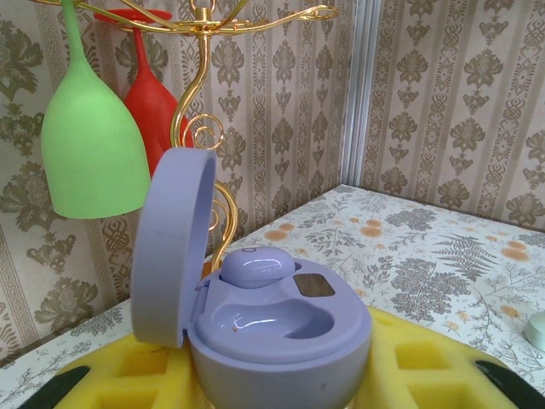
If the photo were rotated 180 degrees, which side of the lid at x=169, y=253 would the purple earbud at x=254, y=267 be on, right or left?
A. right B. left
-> B
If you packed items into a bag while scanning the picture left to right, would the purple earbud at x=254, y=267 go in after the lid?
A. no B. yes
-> B
